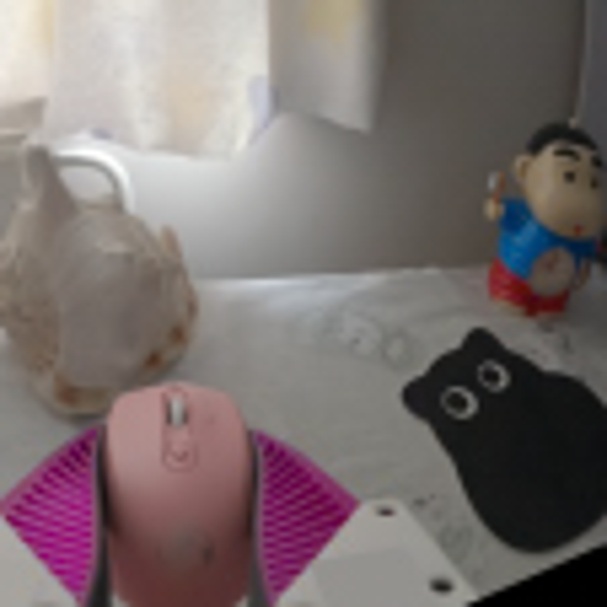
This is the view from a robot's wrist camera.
extra depth of the cartoon figurine seen at x=550, y=212 over the surface at x=265, y=529: 35.1cm
camera-to-surface at x=555, y=163 distance: 43.3cm
sensor-to-surface at x=545, y=427 distance: 39.4cm
the surface at x=72, y=8 depth from viewpoint: 41.2cm
the surface at x=362, y=163 depth from viewpoint: 72.5cm
